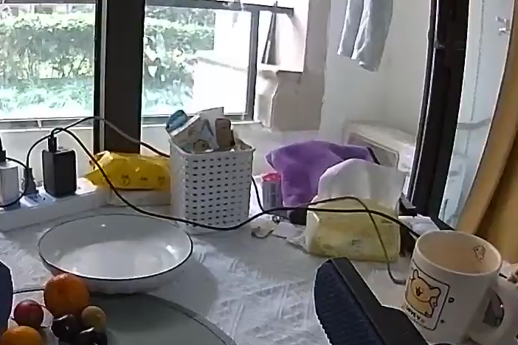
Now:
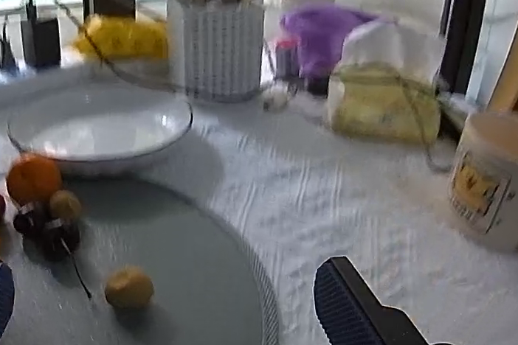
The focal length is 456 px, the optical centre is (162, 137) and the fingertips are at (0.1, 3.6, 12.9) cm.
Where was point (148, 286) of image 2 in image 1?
out of view
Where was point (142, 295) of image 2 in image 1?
out of view
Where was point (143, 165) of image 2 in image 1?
[153, 285]
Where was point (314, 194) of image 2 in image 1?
[292, 308]
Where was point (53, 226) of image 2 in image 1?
[85, 332]
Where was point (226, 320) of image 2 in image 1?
out of view
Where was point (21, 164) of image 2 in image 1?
[56, 282]
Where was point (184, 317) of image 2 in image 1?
out of view
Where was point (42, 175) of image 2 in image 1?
[73, 291]
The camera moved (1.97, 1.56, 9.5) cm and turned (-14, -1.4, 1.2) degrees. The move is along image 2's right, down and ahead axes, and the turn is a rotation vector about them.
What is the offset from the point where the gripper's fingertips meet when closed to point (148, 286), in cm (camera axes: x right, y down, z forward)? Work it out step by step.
Same point in image 1: out of view, so can't triangulate
Depth by eye ≈ 25.5 cm
Right of the camera ≈ -0.8 cm
Down from the camera ≈ 8.7 cm
Offset = (right, down, depth) − fingertips = (-0.8, 8.7, 25.5) − (0.1, 3.6, 12.9) = (-0.9, 5.1, 12.6) cm
Between the fingers? no
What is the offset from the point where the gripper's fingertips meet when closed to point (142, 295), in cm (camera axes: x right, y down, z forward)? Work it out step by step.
Same point in image 1: out of view, so can't triangulate
Depth by eye ≈ 25.1 cm
Right of the camera ≈ -1.2 cm
Down from the camera ≈ 9.1 cm
Offset = (right, down, depth) − fingertips = (-1.2, 9.1, 25.1) − (0.1, 3.6, 12.9) = (-1.3, 5.5, 12.2) cm
Between the fingers? no
